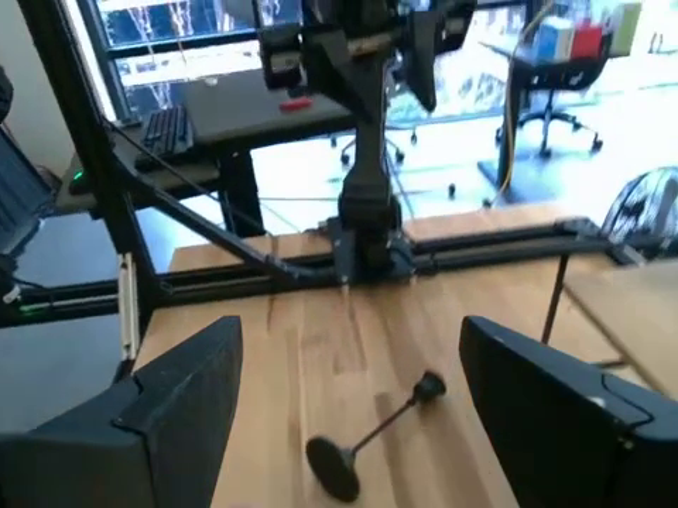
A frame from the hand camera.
[request] pixel (425, 289) further from lens than pixel (519, 194)
Answer yes or no.
[reply] no
[request] What's the range from the camera to pixel (209, 287)? A rough figure will do.
[reply] approximately 74 cm
[request] Compute the depth of pixel (236, 450) in camera coordinates. A rough figure will do.
[reply] approximately 50 cm
[request] Next, the distance between pixel (425, 289) and pixel (236, 450). A rough figure will do.
[reply] approximately 36 cm
[request] From pixel (24, 102), how far is pixel (519, 194)? A rough figure will do.
[reply] approximately 346 cm
[request] Order pixel (24, 102) and pixel (579, 110) by distance to the camera: which is closest?
[reply] pixel (24, 102)
